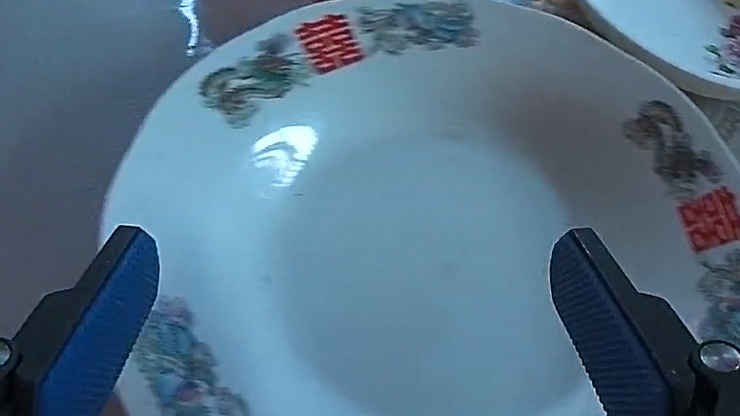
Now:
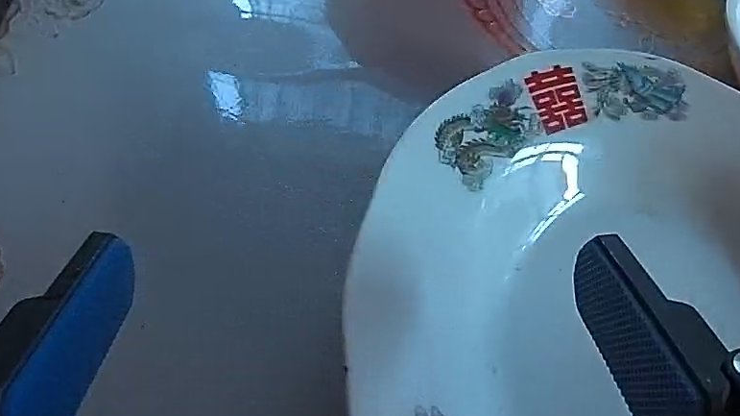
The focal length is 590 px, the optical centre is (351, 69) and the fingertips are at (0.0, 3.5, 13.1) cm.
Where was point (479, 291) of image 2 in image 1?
[250, 212]
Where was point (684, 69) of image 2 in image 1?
[481, 0]
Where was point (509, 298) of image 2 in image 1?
[288, 218]
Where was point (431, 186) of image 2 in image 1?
[193, 128]
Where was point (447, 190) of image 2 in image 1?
[210, 129]
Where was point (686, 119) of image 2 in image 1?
[477, 44]
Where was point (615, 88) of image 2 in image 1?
[394, 26]
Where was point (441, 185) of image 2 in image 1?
[203, 126]
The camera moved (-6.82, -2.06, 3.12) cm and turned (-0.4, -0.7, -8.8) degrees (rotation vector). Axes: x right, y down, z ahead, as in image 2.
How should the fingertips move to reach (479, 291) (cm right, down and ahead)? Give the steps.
Same point in image 1: (250, 212)
Lens distortion: significant, but it mostly cancels in the depth
Corrected for the turn = (250, 212) rotated by (0.4, 0.7, 8.8) degrees = (237, 191)
Parallax in x = 237 - 479 = -242 px
Pixels from centre = 237 - 351 = -114 px
Depth = (focal length · move right - pixels from centre · move ahead) / parallax = (590 · (-6.82) - (-114) · 3.12) / (-242) = (-4023.8 - (-355.68)) / (-242) = -3668.12 / (-242) = 15.2 cm
Right of the camera ≈ 3.5 cm
Down from the camera ≈ 6.1 cm
Offset = (right, down, depth) - fingertips = (3.5, 6.1, 15.2) - (0.0, 3.5, 13.1) = (3.5, 2.6, 2.1) cm
Between the fingers? no
